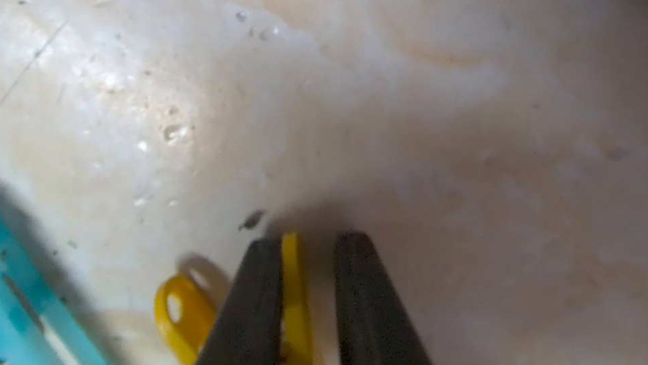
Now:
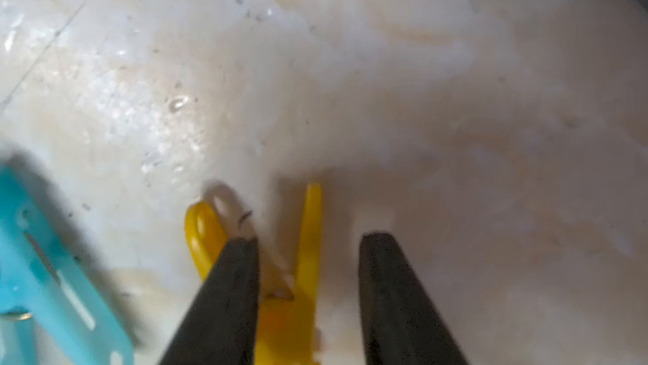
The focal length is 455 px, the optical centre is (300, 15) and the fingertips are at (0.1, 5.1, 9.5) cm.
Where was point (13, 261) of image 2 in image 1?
out of view
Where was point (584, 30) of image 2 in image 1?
[632, 51]
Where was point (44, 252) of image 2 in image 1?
[26, 295]
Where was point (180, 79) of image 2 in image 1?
[175, 105]
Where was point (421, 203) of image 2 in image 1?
[445, 242]
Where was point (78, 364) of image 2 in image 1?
out of view
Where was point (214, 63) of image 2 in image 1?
[213, 87]
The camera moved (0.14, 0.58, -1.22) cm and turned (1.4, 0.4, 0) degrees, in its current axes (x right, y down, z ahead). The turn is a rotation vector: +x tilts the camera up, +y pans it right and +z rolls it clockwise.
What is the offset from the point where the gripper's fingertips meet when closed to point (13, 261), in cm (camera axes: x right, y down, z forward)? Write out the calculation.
In image 1: out of view, so can't triangulate
Depth: about 9.9 cm
Right of the camera: about -6.3 cm
Down from the camera: about 5.0 cm
From the fingertips = (right, down, depth) - fingertips = (-6.3, 5.0, 9.9) - (0.1, 5.1, 9.5) = (-6.4, -0.1, 0.4) cm
Between the fingers? no
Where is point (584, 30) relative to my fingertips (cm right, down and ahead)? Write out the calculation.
In image 1: (632, 51)
Lens distortion: small
Corrected for the turn = (632, 51) rotated by (-1.4, -0.4, 0) degrees = (628, 62)
Disparity in x = 628 - 584 = 44 px
Pixels from centre = 628 - 300 = 328 px
Depth = (focal length * move right - pixels from centre * move ahead) / disparity = (455 * 0.14 - 328 * (-1.22)) / 44 = (63.7 - (-400.16)) / 44 = 463.86 / 44 = 10.5 cm
Right of the camera = (x - centre x) * depth / focal length = (584 - 300) * 10.5 / 455 = 6.6 cm
Down from the camera = (y - centre y) * depth / focal length = (30 - 15) * 10.5 / 455 = 0.3 cm
From the fingertips = (right, down, depth) - fingertips = (6.6, 0.3, 10.5) - (0.1, 5.1, 9.5) = (6.5, -4.8, 1.0) cm
Between the fingers? no
